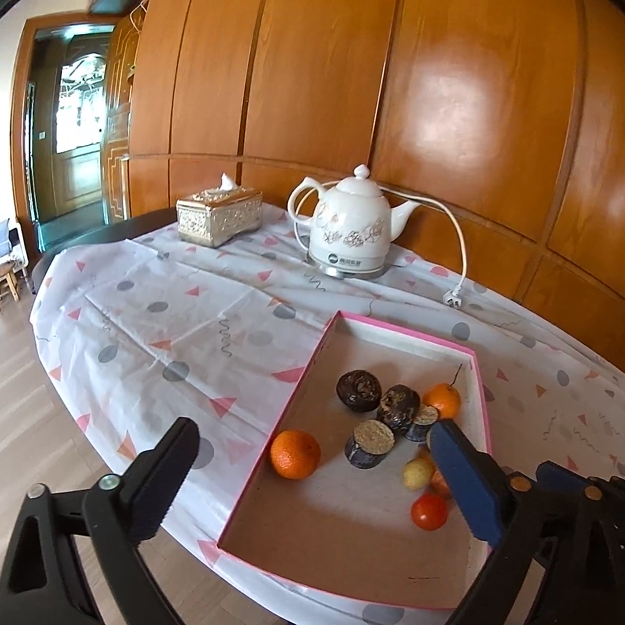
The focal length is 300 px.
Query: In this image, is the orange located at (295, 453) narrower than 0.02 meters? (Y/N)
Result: N
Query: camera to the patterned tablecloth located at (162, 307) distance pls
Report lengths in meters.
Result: 0.372
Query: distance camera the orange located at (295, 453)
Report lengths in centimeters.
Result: 19.4
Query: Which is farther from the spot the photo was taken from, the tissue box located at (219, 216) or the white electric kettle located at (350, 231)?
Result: tissue box
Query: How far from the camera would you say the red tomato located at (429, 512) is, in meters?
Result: 0.173
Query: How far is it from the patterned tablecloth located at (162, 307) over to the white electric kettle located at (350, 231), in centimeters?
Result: 31.0
